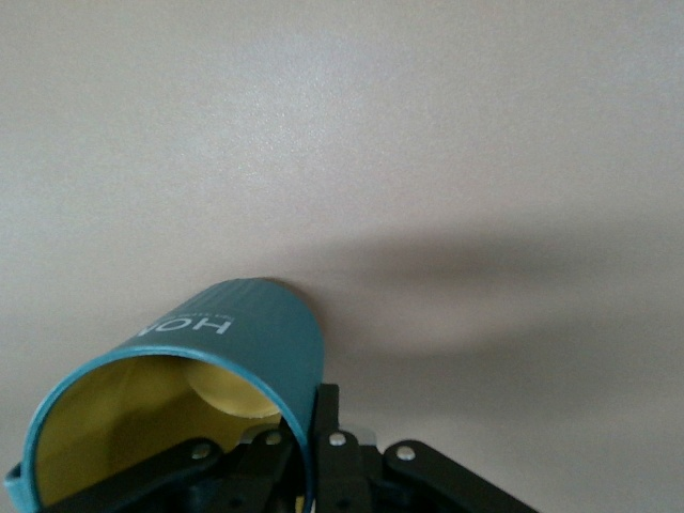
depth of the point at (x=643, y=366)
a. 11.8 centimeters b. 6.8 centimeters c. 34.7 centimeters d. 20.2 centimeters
d. 20.2 centimeters
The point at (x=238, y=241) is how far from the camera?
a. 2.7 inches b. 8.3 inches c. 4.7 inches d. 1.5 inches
b. 8.3 inches
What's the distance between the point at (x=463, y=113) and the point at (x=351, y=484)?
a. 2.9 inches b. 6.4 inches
b. 6.4 inches
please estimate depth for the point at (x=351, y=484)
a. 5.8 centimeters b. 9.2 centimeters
b. 9.2 centimeters
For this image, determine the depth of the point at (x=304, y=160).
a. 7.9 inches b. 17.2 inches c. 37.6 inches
a. 7.9 inches
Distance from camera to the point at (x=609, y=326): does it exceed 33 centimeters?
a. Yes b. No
b. No
